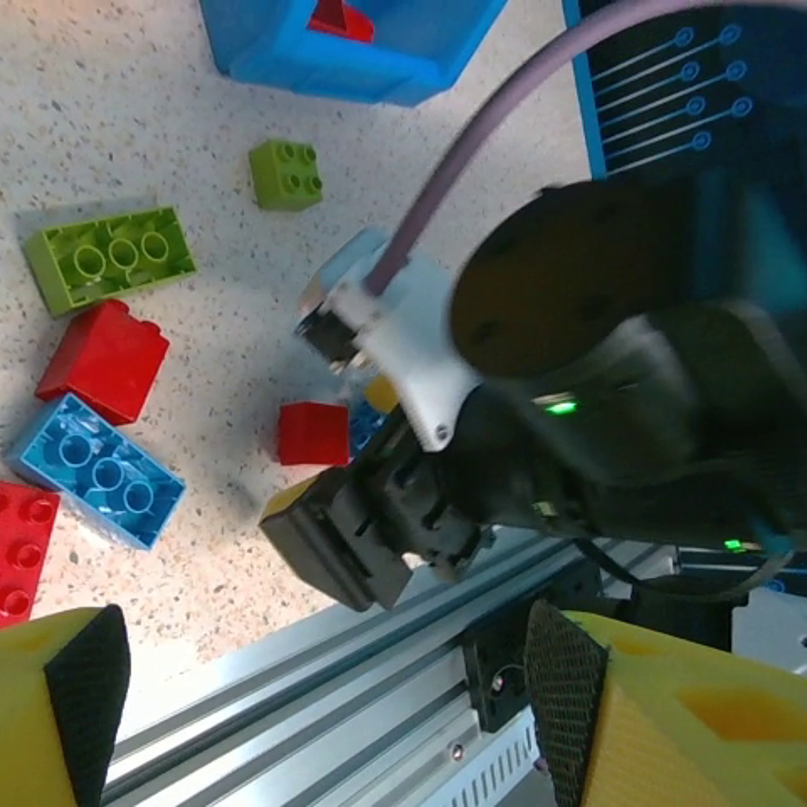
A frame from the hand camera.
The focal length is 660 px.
Query: After turning the printed photo 180 degrees, which side of the small green brick near 288,180 is the blue brick near 71,453 on, right or left?
Result: Right
Query: Which should a helper touch first if told to work through the objects from right to left in this photo, the small green brick near 288,180 or the blue brick near 71,453?
Result: The small green brick
